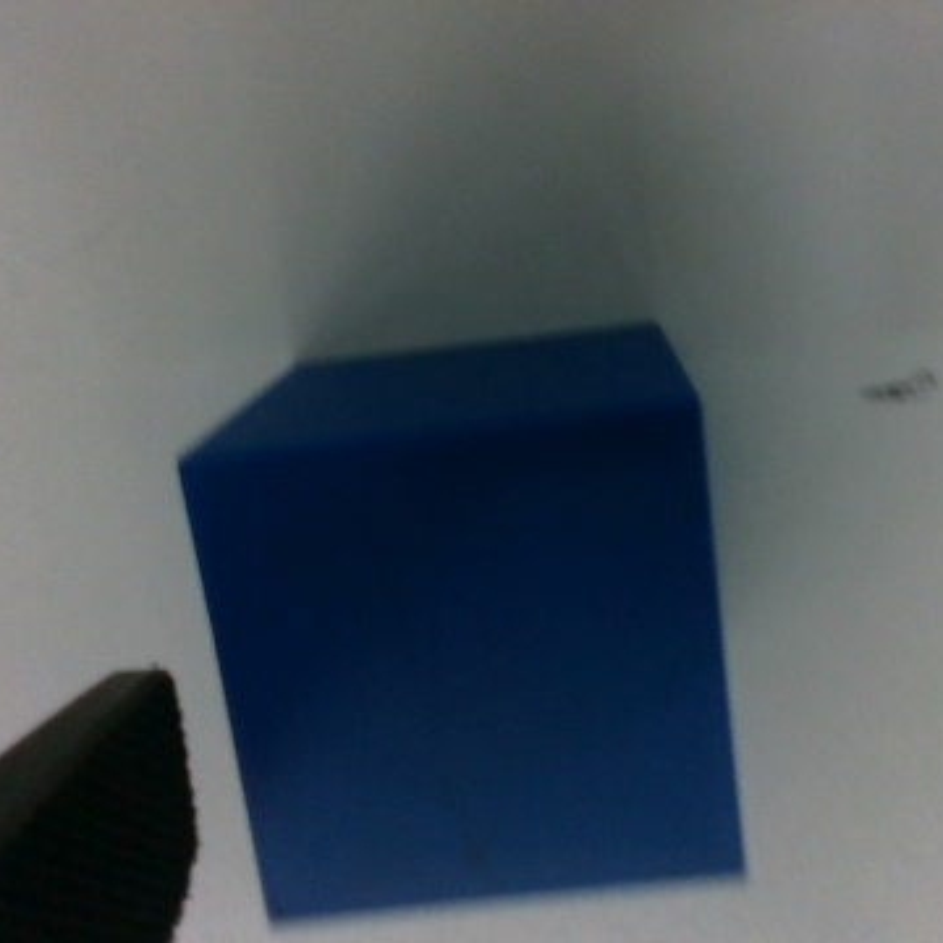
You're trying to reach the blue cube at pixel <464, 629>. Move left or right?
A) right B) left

B

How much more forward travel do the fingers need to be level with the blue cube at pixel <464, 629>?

9 millimeters.

